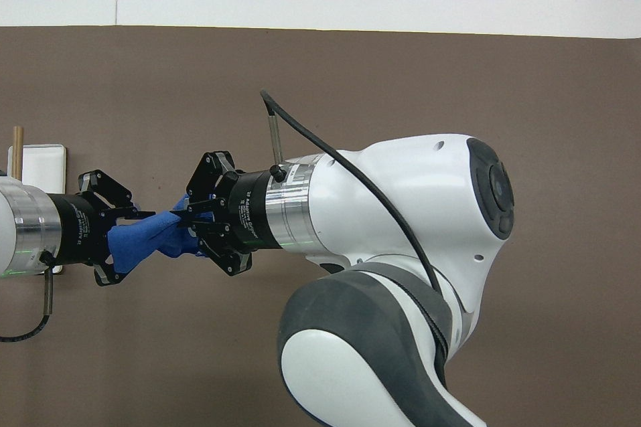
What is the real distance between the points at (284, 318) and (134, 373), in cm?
64.0
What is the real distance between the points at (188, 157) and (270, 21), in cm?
31.0
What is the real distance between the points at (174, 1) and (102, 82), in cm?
21.3
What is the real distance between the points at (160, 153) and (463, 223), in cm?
71.4
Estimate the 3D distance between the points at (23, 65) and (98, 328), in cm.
52.8
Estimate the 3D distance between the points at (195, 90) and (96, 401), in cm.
60.4
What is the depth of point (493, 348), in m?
0.838
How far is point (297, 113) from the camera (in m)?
0.876
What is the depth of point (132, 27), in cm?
88.3
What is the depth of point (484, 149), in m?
0.301
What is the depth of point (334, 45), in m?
0.884
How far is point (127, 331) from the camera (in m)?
0.837
